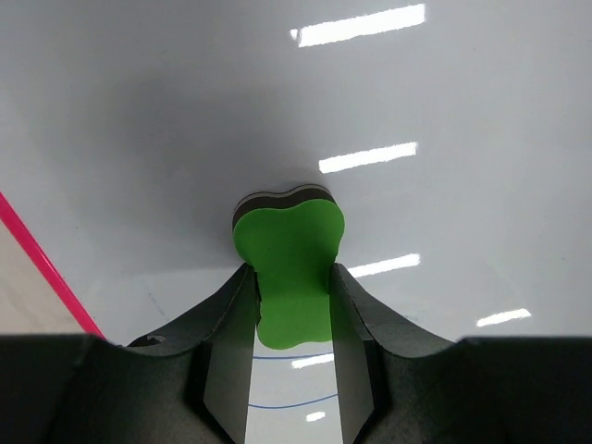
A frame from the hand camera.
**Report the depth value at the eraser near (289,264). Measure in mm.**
Estimated at 138 mm.

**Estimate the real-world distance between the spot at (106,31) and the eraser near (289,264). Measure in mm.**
Roughly 96 mm in a straight line.

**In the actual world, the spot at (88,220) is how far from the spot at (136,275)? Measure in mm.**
Around 30 mm.

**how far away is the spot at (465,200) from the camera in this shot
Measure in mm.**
Around 155 mm.

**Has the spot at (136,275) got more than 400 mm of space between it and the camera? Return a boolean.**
false

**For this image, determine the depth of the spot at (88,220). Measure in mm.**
140 mm.

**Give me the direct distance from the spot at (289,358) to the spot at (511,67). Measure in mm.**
~165 mm

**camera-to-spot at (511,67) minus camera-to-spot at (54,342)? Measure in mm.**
The spot at (511,67) is farther by 95 mm.

